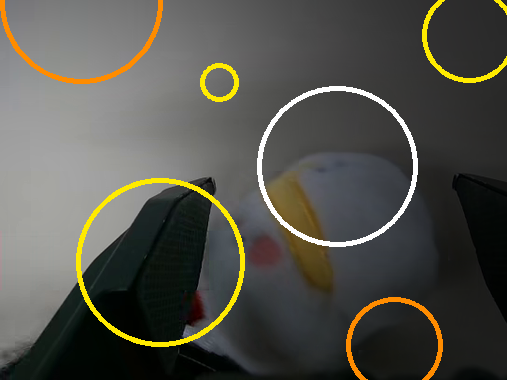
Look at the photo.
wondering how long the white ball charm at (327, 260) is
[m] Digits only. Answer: 0.065
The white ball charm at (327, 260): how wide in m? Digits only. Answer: 0.046
